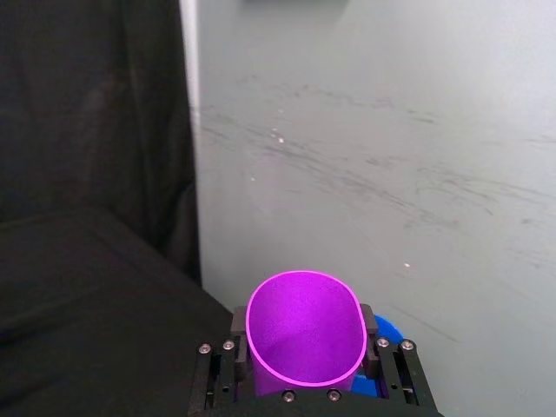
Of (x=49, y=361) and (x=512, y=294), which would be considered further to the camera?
(x=512, y=294)

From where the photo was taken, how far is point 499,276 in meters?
0.472

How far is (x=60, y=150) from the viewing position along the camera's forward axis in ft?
2.317

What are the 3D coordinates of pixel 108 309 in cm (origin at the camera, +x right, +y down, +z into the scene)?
(-24.2, 14.4, 48.5)

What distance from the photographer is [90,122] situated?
0.722 m

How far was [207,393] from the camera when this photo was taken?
12.2 cm

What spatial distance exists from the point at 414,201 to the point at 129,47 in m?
0.647

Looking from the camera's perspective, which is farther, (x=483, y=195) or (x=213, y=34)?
(x=213, y=34)

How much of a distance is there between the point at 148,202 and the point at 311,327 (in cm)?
80.0

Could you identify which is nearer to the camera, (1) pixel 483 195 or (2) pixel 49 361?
(2) pixel 49 361

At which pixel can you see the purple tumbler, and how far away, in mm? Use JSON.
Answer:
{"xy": [304, 327], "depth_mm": 172}

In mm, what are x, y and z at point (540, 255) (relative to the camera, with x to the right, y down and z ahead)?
(335, 60, 431)

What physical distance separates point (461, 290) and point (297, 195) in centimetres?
35.1

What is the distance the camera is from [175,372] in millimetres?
402

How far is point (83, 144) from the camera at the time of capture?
2.395 ft

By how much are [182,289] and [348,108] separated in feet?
1.335

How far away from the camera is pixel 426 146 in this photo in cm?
50.3

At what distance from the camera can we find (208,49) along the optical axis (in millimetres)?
822
